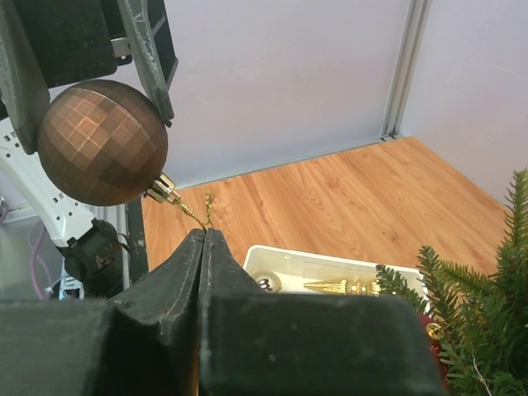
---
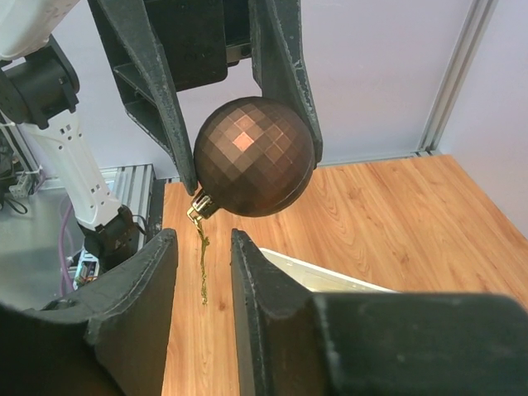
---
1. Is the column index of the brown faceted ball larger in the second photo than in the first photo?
yes
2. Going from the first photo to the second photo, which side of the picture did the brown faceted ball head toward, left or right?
right
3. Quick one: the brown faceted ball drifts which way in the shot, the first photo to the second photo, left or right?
right
